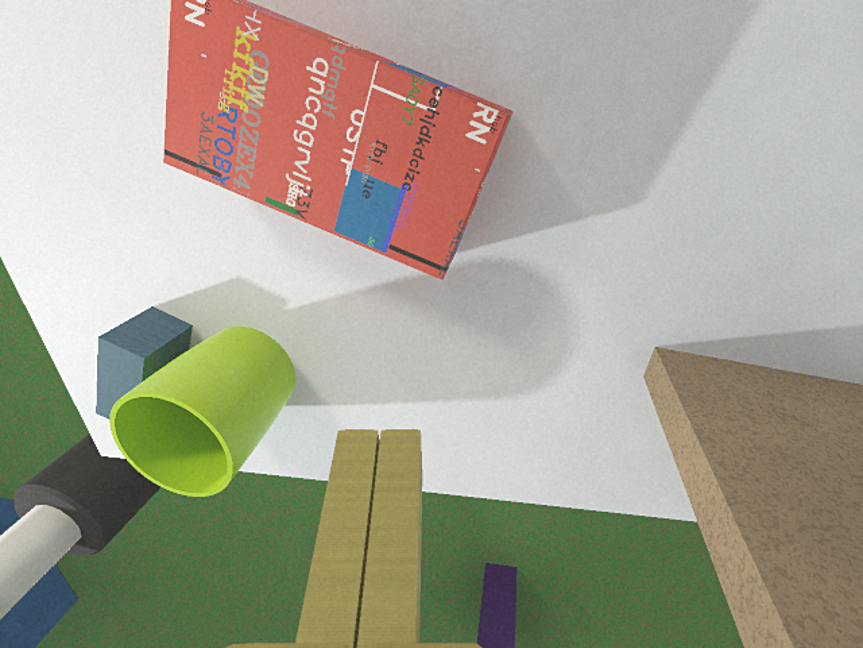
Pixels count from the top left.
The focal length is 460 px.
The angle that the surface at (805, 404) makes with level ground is 90°.
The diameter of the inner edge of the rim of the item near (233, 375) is 64 mm.
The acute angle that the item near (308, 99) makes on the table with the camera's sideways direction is 20°.
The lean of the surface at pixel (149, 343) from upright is 0°.
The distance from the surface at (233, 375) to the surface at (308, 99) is 148 mm.
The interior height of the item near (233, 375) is 76 mm.
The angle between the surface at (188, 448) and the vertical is 1°.
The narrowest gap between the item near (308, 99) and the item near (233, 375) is 95 mm.
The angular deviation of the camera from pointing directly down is 29°.
